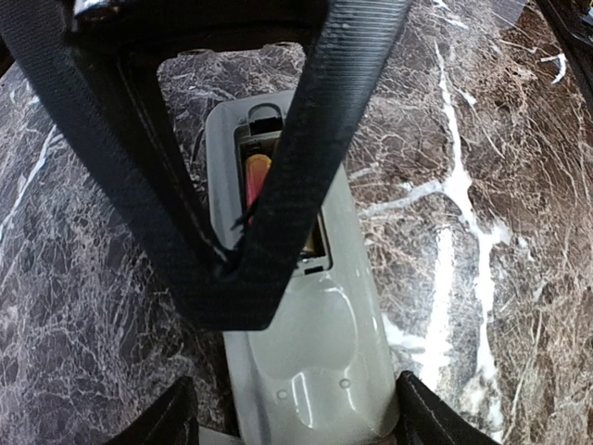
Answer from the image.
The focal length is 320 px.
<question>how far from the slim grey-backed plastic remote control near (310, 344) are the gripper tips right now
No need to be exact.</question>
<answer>roughly 2 cm</answer>
